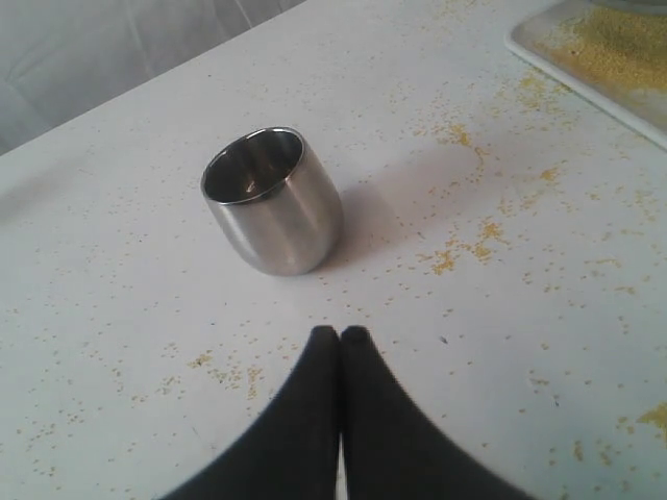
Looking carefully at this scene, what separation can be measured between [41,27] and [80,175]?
264mm

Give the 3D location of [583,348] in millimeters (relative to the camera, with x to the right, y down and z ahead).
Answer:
(114, 55, 235)

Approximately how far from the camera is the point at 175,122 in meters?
0.563

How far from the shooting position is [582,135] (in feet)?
1.087

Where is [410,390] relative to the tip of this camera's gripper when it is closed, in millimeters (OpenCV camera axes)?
(36, 47, 130)

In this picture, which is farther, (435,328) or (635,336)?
(435,328)

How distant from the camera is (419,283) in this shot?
0.956 ft

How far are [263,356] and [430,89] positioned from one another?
261mm

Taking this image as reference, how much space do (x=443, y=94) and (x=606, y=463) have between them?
29.4cm

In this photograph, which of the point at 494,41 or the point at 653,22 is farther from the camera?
the point at 494,41

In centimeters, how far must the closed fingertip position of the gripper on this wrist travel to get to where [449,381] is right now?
14.3

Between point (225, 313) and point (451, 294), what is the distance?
0.471 feet

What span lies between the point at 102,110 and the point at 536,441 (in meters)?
0.644

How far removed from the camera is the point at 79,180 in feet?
1.796

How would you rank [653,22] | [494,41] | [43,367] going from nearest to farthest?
1. [43,367]
2. [653,22]
3. [494,41]

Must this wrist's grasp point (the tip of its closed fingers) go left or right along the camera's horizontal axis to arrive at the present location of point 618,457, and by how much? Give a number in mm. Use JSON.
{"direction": "right", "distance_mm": 109}

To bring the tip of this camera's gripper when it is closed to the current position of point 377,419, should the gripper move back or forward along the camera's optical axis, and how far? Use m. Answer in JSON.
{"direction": "back", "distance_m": 0.041}

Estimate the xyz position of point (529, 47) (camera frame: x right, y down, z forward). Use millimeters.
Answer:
(160, -145, 417)

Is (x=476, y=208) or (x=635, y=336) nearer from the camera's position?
(x=635, y=336)

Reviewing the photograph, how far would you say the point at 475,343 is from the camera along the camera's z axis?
0.254 metres

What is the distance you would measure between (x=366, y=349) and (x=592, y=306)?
0.619ft

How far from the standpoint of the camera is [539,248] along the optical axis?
11.08 inches

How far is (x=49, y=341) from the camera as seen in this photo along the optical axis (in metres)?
0.374

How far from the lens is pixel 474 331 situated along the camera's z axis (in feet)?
0.849

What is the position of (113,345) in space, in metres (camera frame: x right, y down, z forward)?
(-0.147, 0.079, 0.346)

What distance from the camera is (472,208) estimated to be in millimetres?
319

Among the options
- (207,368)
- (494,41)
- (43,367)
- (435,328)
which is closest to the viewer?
(435,328)
